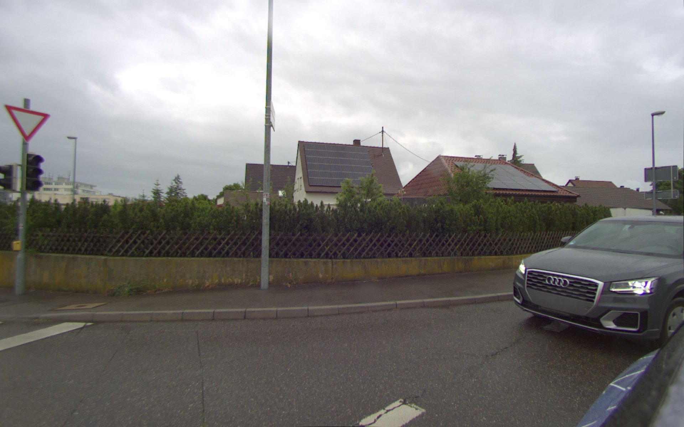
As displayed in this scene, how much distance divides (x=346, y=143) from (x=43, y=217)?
28156 millimetres

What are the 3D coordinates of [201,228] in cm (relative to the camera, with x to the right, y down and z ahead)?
(-312, 42, 814)

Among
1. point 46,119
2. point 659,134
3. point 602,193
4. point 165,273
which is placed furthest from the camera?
point 602,193

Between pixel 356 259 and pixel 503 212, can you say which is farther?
pixel 503 212

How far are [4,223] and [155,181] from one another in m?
32.4

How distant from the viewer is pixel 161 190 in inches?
1546

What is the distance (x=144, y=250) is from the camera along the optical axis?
26.3ft

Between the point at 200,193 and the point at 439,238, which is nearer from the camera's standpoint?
the point at 439,238

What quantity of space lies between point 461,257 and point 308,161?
24532mm

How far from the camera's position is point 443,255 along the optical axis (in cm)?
887

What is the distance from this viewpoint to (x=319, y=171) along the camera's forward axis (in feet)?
104

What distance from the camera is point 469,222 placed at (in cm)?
922

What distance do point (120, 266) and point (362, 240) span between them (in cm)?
538

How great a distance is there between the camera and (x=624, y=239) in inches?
236

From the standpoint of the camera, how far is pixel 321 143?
33.8 m

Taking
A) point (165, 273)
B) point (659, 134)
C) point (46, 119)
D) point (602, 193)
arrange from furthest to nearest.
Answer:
point (602, 193) → point (659, 134) → point (46, 119) → point (165, 273)

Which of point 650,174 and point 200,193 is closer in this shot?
point 650,174

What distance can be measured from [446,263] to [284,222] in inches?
159

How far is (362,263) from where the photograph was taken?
26.2 ft

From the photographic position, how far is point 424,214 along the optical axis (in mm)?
8858

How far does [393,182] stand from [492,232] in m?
23.6

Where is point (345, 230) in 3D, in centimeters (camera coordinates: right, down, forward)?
(19, 47, 820)

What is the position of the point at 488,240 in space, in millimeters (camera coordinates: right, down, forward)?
(3908, 769, 9172)
